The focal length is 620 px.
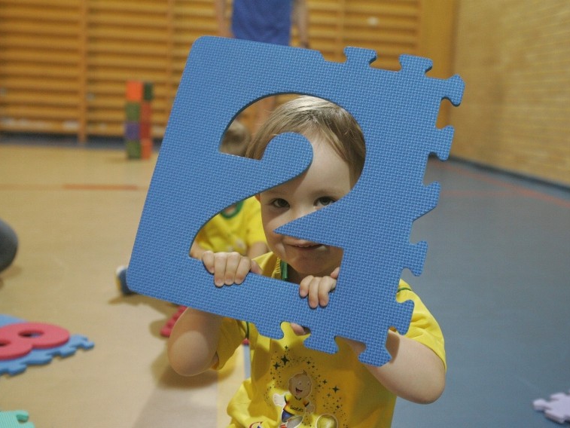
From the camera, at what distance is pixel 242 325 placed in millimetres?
954

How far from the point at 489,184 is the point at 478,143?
1.36 meters

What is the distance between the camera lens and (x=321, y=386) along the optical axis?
90 cm

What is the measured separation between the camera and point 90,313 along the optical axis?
5.87 feet

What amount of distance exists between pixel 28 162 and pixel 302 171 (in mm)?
4614

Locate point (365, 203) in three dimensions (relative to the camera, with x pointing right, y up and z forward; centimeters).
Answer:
(10, 1, 74)

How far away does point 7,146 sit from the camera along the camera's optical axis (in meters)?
6.05

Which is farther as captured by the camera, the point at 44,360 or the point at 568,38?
the point at 568,38

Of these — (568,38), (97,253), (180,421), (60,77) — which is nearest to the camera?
(180,421)

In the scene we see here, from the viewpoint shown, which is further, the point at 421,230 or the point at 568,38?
the point at 568,38

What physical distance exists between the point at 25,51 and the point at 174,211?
6.85m

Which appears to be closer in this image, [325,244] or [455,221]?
[325,244]

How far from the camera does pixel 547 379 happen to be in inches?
59.0

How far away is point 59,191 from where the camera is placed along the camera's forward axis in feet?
12.2

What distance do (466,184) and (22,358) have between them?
156 inches

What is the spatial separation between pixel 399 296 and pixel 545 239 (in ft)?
7.85

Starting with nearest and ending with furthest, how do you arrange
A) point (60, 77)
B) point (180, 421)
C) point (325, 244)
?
point (325, 244), point (180, 421), point (60, 77)

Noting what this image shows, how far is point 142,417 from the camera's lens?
1247 mm

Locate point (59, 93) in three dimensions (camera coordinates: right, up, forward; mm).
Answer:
(-2516, 1351, 6925)

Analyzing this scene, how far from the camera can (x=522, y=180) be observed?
521 centimetres

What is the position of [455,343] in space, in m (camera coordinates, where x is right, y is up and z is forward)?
(0.47, -0.35, 1.68)

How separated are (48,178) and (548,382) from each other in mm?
3532

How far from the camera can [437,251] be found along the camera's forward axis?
105 inches
